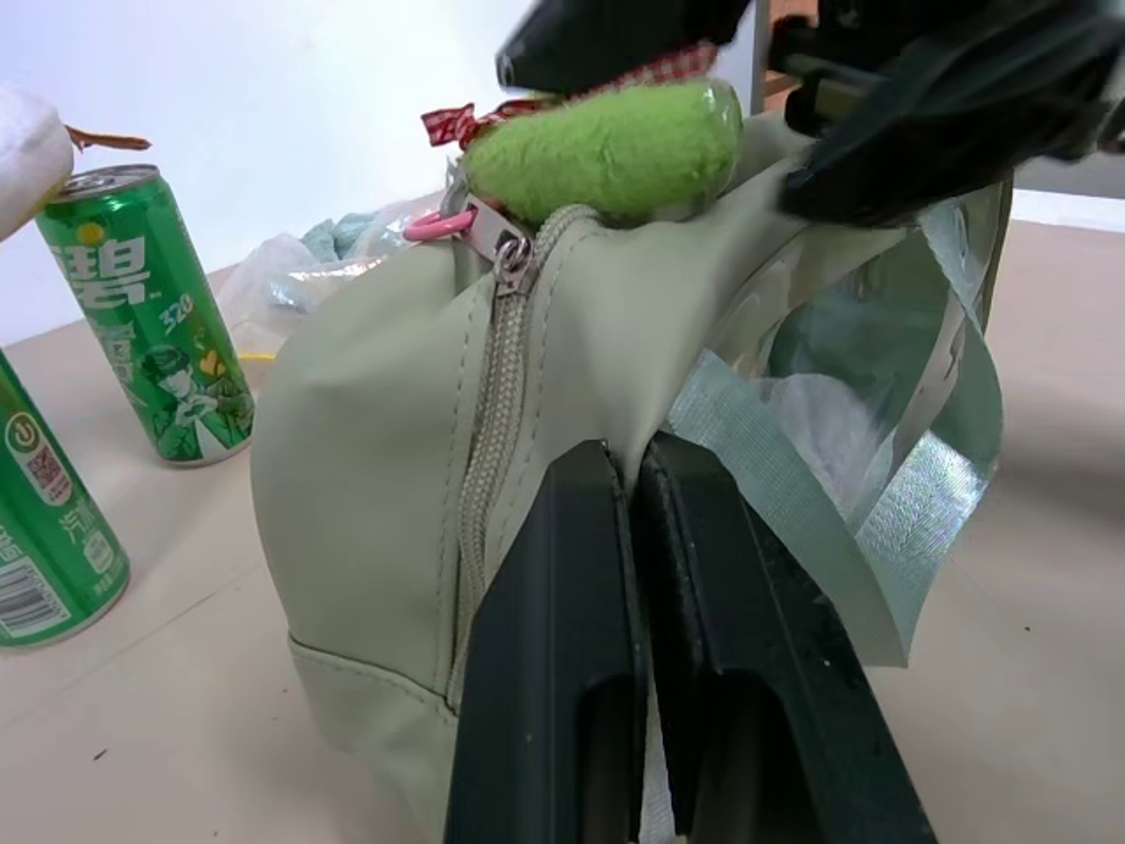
<question>What is the direct line distance between the lime-green plush keychain at (638,150) and the red checked ribbon at (450,123)?
A) 93 millimeters
B) 147 millimeters
C) 58 millimeters
D) 37 millimeters</question>
<answer>C)</answer>
<question>So how long's the lime-green plush keychain at (638,150)?
A) 100 millimeters
B) 53 millimeters
C) 15 millimeters
D) 28 millimeters</question>
<answer>B)</answer>
<question>Which sits further from the lens, the red checked ribbon at (450,123) or the lime-green plush keychain at (638,150)?
A) the red checked ribbon
B) the lime-green plush keychain</question>
<answer>A)</answer>
